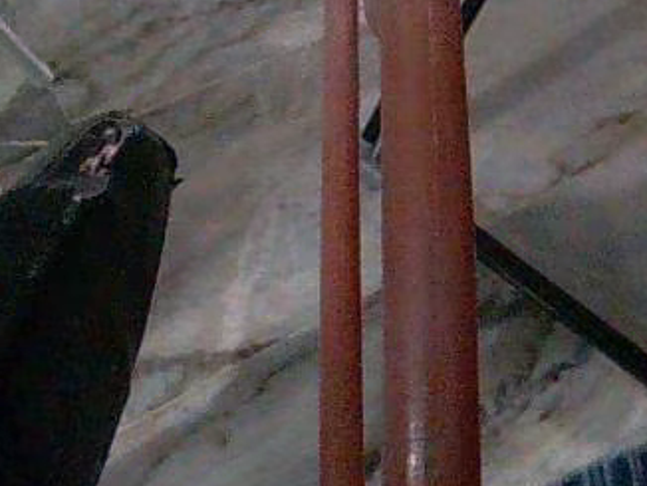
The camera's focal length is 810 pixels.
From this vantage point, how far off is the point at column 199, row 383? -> about 745 millimeters
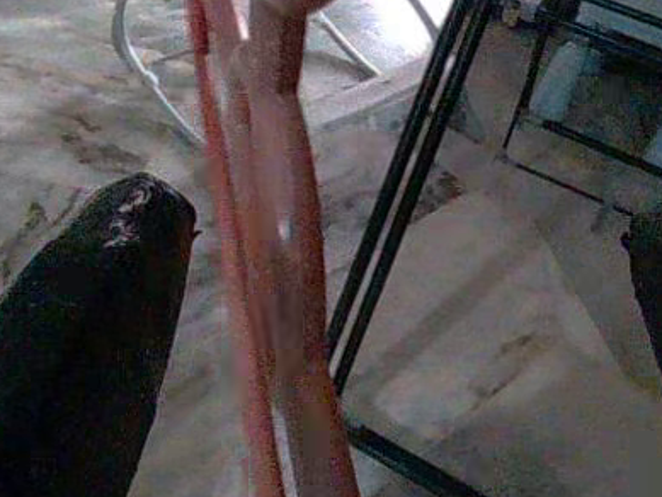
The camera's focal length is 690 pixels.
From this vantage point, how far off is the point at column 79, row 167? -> about 1039 millimeters
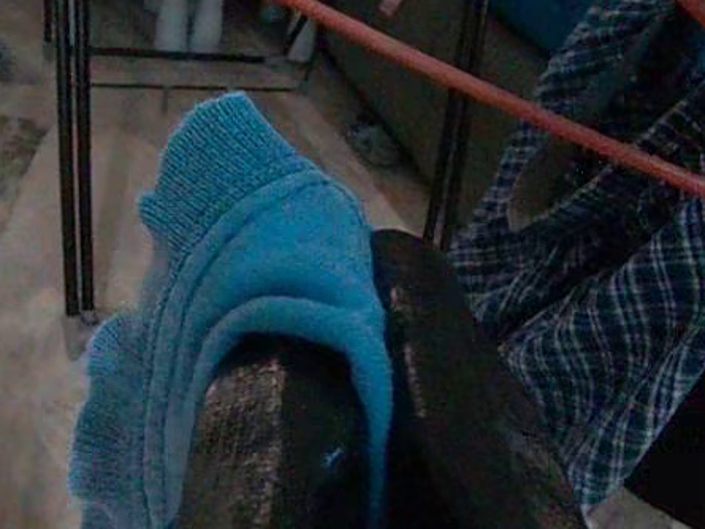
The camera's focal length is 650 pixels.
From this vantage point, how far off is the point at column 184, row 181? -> about 91 millimeters
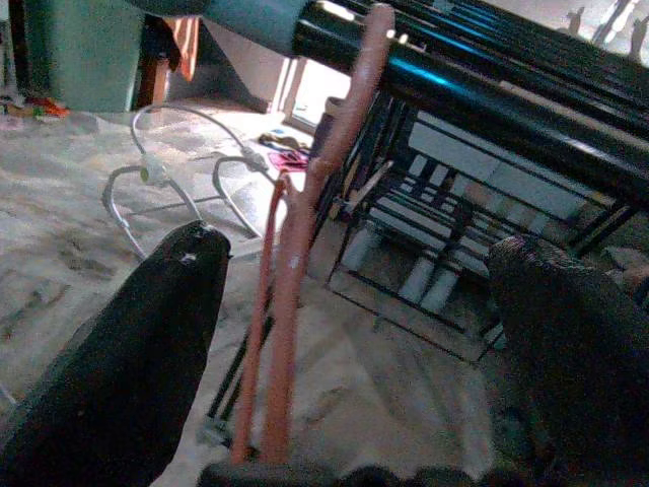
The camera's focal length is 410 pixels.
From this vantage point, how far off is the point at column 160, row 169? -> about 1008 millimeters
